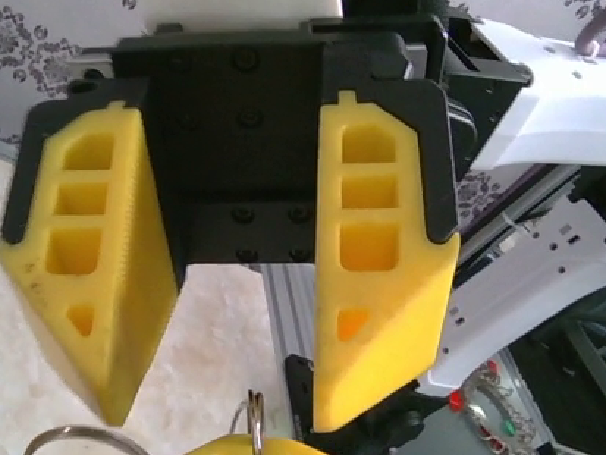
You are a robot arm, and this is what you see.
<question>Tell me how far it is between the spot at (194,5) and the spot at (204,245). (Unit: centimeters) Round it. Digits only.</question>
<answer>7</answer>
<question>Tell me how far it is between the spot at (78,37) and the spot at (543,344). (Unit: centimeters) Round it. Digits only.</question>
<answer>369</answer>
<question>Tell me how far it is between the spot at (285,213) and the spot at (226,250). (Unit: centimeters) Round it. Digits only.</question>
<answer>2</answer>
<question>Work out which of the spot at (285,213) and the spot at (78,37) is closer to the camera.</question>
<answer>spot at (285,213)</answer>
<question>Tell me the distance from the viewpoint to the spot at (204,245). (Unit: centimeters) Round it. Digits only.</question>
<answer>17</answer>
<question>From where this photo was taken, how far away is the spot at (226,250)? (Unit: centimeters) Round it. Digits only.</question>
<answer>17</answer>
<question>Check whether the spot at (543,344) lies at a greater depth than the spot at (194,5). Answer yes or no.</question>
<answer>yes</answer>
